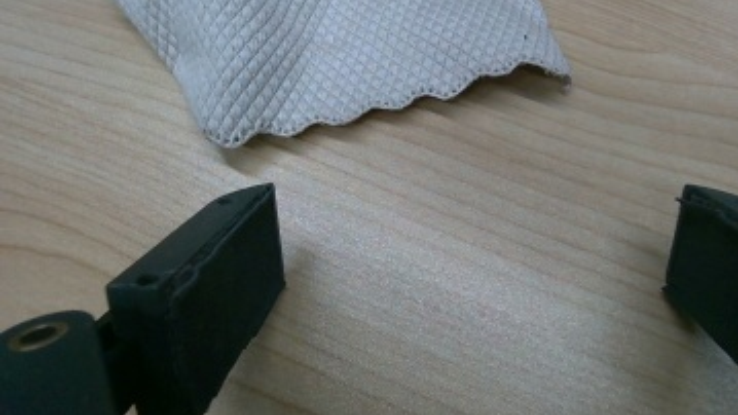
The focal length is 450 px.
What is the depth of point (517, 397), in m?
0.086
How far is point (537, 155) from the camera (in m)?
0.111
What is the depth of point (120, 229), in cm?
10.4
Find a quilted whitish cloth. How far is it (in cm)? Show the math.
Pixel: (309, 27)
Endpoints: (146, 38), (551, 38)
Size in pixels = 551 − 146 = 405 px
Physical size ≈ 11.4 cm
Distance = focal length × physical size ÷ size in pixels = 450 × 11.4 ÷ 405 = 12.7 cm
